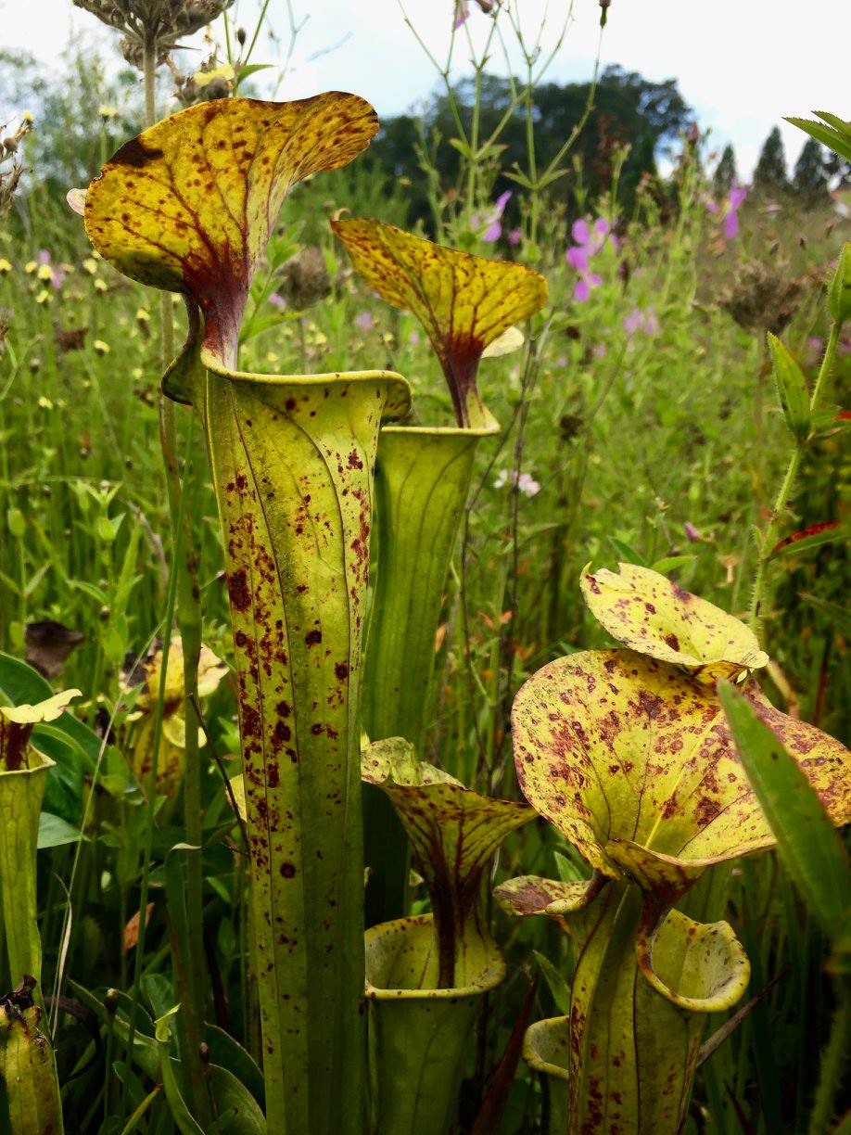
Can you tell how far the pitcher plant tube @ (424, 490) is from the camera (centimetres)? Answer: 77.7
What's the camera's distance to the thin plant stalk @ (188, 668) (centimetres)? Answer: 68.1
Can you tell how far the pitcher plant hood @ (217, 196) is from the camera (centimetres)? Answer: 60.5
